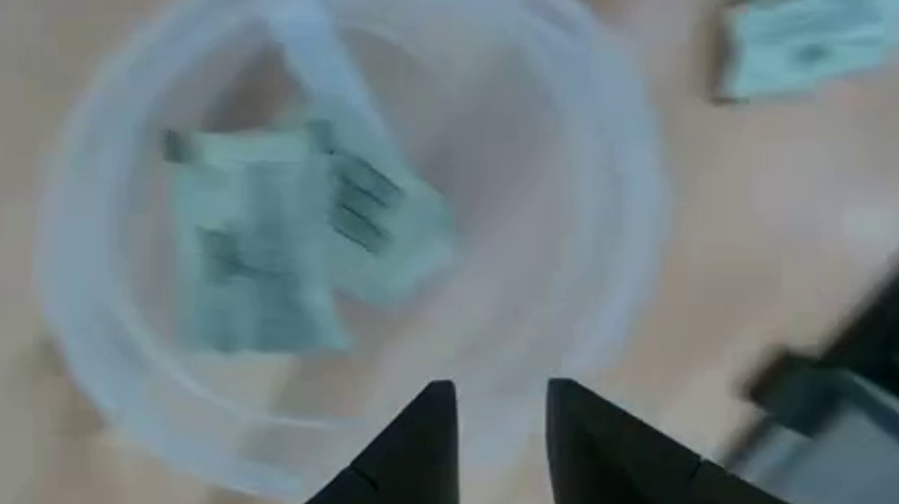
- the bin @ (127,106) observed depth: 5.2 inches
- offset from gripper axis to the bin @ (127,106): Left 2.9 inches / up 1.7 inches
